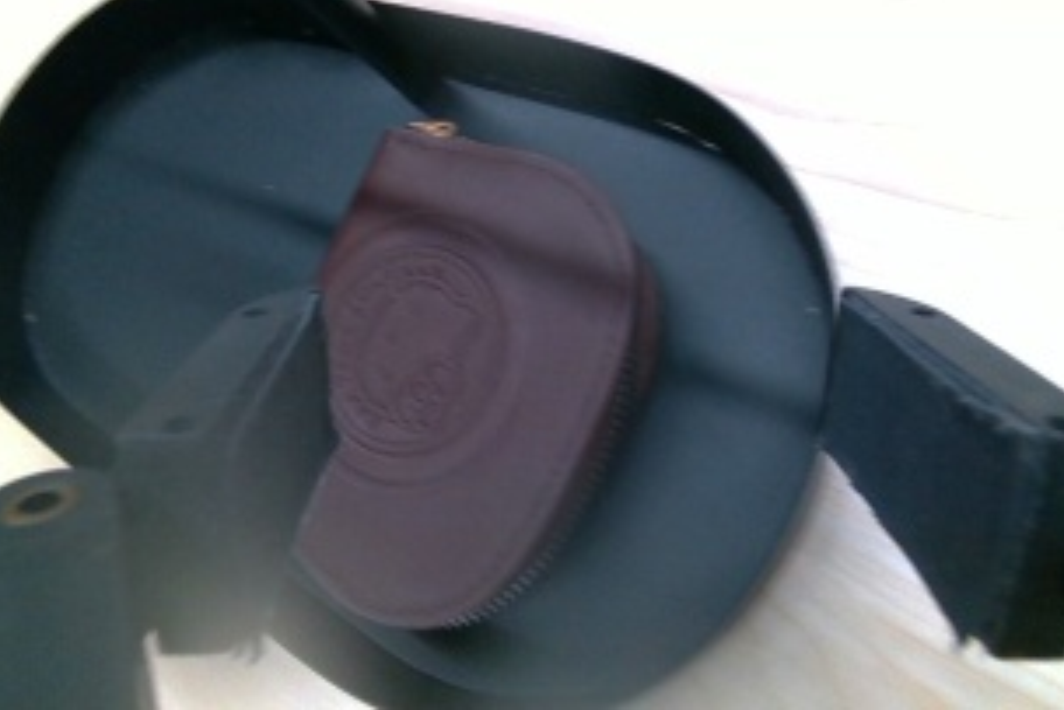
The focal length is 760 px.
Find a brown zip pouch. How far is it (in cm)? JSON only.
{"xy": [470, 379], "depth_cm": 16.3}
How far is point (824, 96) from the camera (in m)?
0.187
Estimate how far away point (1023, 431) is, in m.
0.066
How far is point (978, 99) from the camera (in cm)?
17.2
